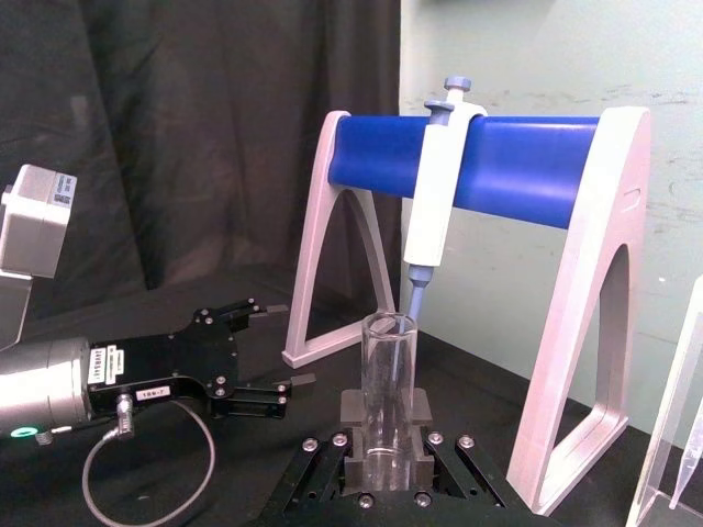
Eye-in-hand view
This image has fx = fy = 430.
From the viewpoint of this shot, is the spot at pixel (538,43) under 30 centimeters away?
No.

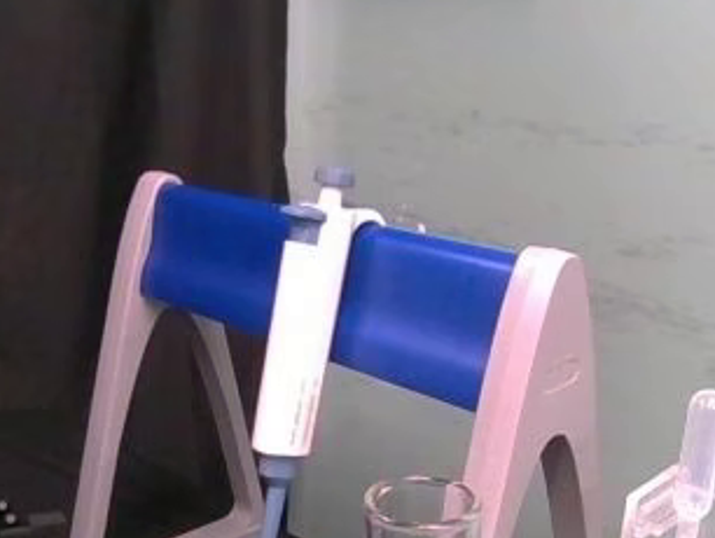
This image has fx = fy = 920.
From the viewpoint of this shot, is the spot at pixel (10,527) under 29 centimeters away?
No.

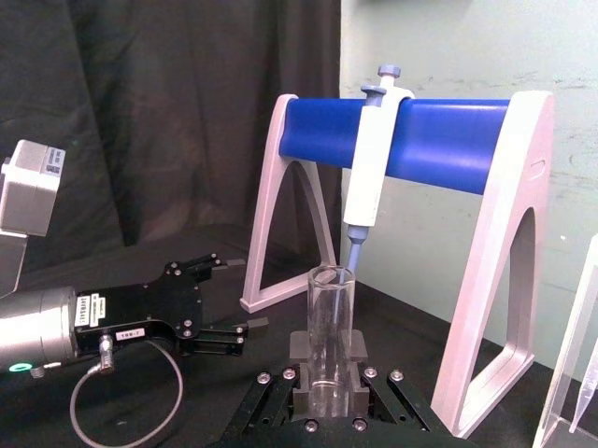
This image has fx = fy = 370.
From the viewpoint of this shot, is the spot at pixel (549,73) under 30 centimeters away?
No.

